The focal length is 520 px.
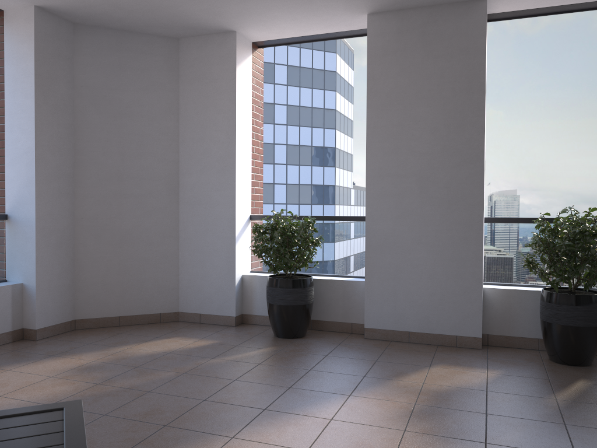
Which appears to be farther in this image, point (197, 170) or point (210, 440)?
point (197, 170)

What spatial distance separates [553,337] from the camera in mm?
3902

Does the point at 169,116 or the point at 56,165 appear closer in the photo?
the point at 56,165

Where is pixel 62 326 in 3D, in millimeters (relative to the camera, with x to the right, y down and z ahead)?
(-2189, 947, 4787)

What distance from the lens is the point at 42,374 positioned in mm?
3600

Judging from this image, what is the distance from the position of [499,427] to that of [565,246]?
62.0 inches

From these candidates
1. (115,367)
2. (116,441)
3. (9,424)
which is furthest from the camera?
(115,367)

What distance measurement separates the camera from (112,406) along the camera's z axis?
119 inches

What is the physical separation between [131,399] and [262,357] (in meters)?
1.18

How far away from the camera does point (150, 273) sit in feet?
17.1

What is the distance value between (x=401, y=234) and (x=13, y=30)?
3.84 meters

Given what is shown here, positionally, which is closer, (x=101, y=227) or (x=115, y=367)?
(x=115, y=367)

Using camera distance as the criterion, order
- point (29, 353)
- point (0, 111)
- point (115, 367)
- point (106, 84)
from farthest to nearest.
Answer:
point (106, 84) > point (0, 111) > point (29, 353) > point (115, 367)

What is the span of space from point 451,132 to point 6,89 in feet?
12.8

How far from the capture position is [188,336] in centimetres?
470

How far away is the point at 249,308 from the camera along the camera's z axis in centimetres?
523

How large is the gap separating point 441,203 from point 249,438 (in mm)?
2648

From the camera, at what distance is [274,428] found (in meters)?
2.73

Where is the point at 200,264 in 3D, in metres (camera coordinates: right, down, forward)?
(-0.99, 0.41, 5.24)

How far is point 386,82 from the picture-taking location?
4550mm

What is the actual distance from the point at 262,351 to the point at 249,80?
276 centimetres

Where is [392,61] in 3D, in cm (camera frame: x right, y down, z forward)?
(82, -142, 453)

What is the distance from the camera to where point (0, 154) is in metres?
4.61
